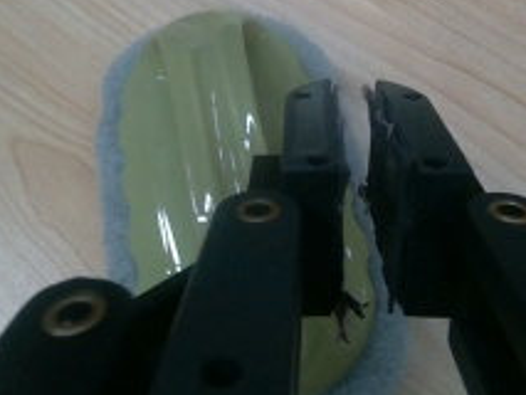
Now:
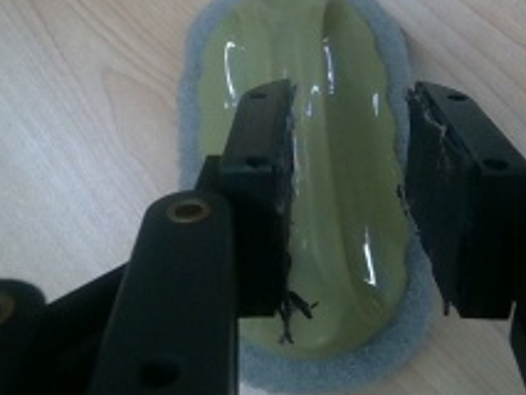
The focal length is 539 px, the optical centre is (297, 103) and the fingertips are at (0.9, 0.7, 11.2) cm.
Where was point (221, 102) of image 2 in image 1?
[145, 141]
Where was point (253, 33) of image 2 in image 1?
[174, 58]
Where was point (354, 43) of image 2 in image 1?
[278, 66]
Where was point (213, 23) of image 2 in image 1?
[131, 64]
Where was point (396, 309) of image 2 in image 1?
[369, 336]
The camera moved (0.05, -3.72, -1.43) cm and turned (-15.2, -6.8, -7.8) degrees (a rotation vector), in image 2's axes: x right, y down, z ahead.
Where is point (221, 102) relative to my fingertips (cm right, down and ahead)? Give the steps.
Same point in image 1: (145, 141)
Lens distortion: small
With the camera's turn undone = (145, 141) rotated by (15.2, 6.8, 7.8) degrees = (216, -19)
Disparity in y = -19 - 102 = -121 px
Pixels from centre = -19 - 103 = -122 px
Depth = (focal length * move down - pixels from centre * move ahead) / disparity = (539 * (-3.72) - (-122) * (-1.43)) / (-121) = (-2005.08 - 174.46) / (-121) = -2179.54 / (-121) = 18.0 cm
Right of the camera = (x - centre x) * depth / focal length = (221 - 297) * 18.0 / 539 = -2.5 cm
Down from the camera = (y - centre y) * depth / focal length = (102 - 103) * 18.0 / 539 = 0.0 cm
Offset = (right, down, depth) - fingertips = (-2.5, 0.0, 18.0) - (0.9, 0.7, 11.2) = (-3.4, -0.7, 6.8) cm
Between the fingers? no
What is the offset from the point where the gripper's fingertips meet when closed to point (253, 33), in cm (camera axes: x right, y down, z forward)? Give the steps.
Same point in image 1: (174, 58)
Lens distortion: small
With the camera's turn undone = (174, 58) rotated by (15.2, 6.8, 7.8) degrees = (252, -103)
Disparity in y = -103 - 33 = -136 px
Pixels from centre = -103 - 103 = -206 px
Depth = (focal length * move down - pixels from centre * move ahead) / disparity = (539 * (-3.72) - (-206) * (-1.43)) / (-136) = (-2005.08 - 294.58) / (-136) = -2299.66 / (-136) = 16.9 cm
Right of the camera = (x - centre x) * depth / focal length = (253 - 297) * 16.9 / 539 = -1.4 cm
Down from the camera = (y - centre y) * depth / focal length = (33 - 103) * 16.9 / 539 = -2.2 cm
Offset = (right, down, depth) - fingertips = (-1.4, -2.2, 16.9) - (0.9, 0.7, 11.2) = (-2.3, -2.9, 5.7) cm
Between the fingers? no
